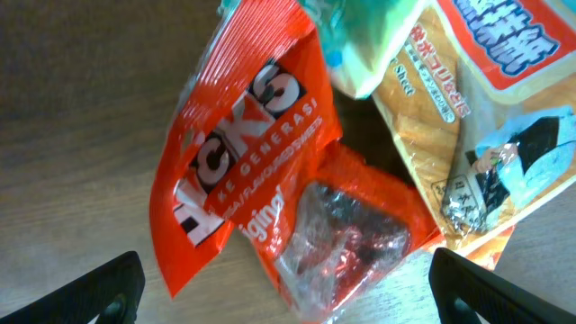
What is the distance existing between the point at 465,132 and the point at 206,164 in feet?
0.358

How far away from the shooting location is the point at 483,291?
70mm

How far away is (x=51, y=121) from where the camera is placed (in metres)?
0.141

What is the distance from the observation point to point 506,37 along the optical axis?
0.416ft

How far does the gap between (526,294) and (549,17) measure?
0.126 meters

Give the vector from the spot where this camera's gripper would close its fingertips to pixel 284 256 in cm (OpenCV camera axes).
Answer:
(-0.1, 0.7, 3.0)

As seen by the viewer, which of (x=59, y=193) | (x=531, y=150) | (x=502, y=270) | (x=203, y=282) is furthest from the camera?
(x=502, y=270)

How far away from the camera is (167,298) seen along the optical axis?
0.170m

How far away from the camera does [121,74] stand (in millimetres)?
142

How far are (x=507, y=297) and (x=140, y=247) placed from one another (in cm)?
16.3

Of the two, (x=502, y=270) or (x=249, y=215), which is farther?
(x=502, y=270)

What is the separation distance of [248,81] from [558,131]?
0.440ft

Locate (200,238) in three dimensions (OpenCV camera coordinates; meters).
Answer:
(-0.035, 0.030, 0.115)

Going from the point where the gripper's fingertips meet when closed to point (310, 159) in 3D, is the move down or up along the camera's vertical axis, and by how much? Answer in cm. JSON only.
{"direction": "up", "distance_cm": 3.5}

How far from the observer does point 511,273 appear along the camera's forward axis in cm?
21.3

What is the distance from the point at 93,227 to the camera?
154 millimetres

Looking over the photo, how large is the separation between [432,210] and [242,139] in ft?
0.310

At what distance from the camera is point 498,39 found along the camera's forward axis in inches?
5.00

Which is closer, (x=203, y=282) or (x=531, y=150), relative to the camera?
(x=531, y=150)

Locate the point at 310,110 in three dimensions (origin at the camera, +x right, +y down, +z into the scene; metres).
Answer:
(0.008, -0.019, 0.103)

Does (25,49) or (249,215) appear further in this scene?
(25,49)

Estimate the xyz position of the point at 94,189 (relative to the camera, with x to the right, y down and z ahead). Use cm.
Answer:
(-10.1, 1.4, 15.1)

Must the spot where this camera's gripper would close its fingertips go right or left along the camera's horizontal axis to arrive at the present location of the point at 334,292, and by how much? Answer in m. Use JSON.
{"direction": "right", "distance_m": 0.021}

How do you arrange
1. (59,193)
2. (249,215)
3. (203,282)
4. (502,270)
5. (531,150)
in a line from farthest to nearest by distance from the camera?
(502,270)
(203,282)
(59,193)
(531,150)
(249,215)

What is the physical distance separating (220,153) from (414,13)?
0.288 ft

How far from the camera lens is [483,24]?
0.128 m

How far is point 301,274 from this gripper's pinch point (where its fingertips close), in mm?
36
